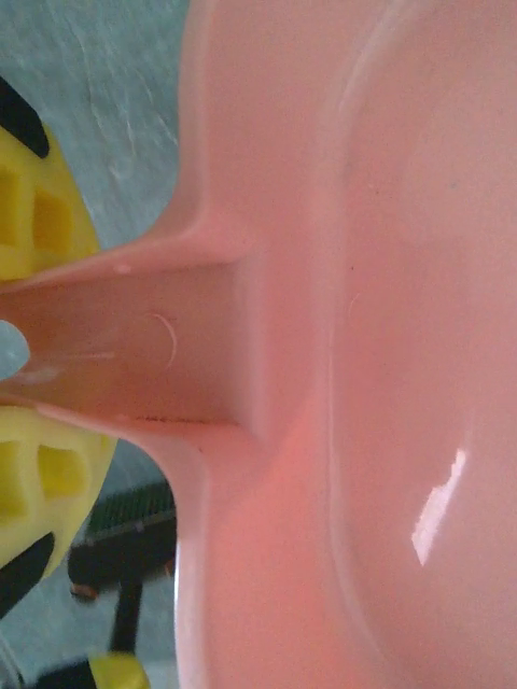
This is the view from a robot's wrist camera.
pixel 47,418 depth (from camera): 63 millimeters
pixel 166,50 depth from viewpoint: 297 millimeters
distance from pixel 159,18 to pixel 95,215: 147 millimeters
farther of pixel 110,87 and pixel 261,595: pixel 110,87
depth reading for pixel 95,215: 344 millimeters
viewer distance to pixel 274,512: 59 millimeters
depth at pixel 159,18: 289 millimeters
